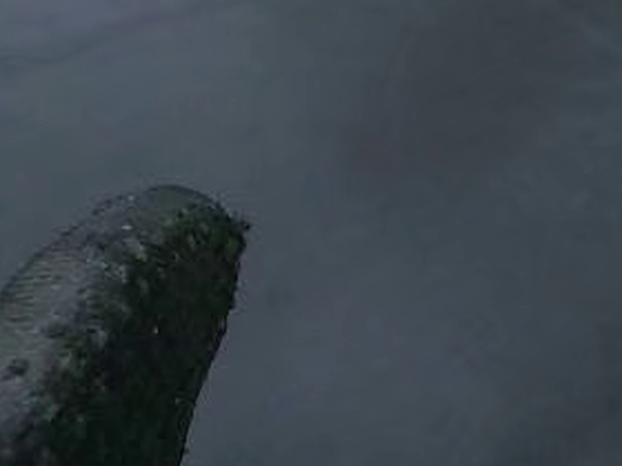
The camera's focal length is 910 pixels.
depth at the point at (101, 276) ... 7.9 centimeters.
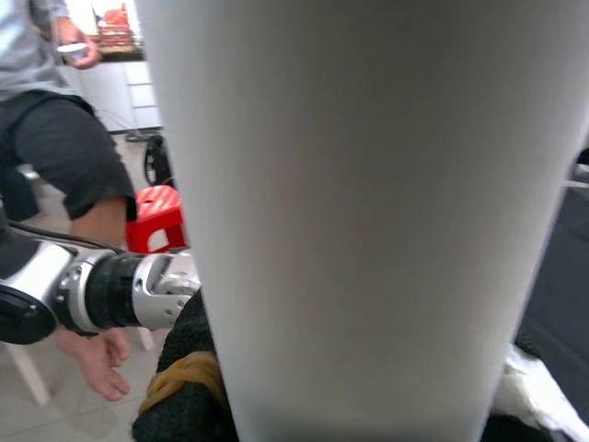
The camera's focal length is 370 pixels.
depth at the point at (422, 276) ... 5.0 centimeters.
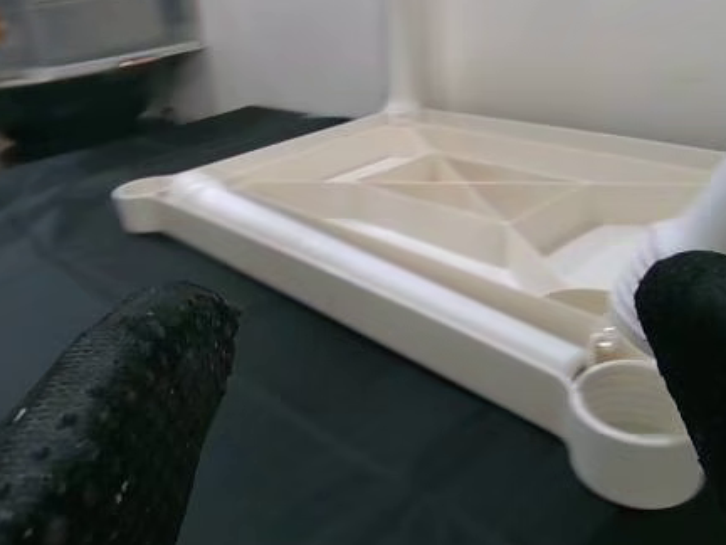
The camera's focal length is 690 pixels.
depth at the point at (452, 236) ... 49.2 centimeters.
